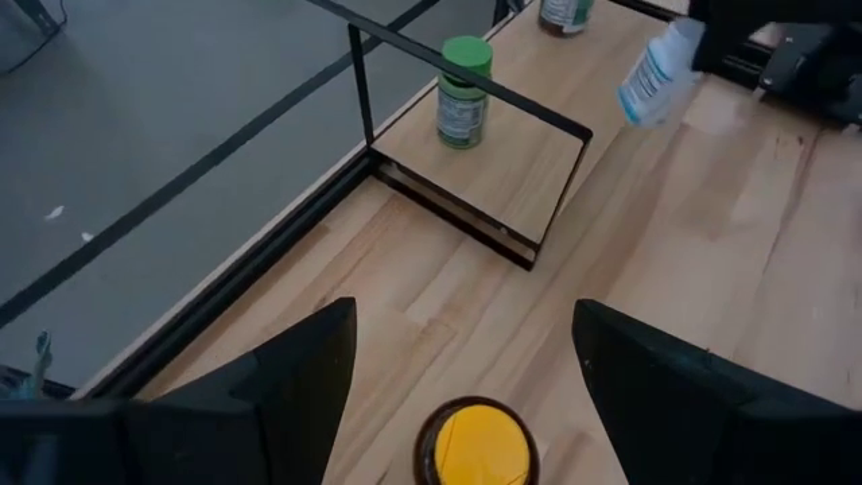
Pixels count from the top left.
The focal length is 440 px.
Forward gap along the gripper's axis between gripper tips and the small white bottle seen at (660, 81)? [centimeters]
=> 29.7
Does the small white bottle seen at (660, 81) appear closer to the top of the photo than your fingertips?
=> yes
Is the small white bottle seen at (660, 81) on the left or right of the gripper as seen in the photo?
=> right
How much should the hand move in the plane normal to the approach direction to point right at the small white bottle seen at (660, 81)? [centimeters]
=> right 18.1, then up 6.2
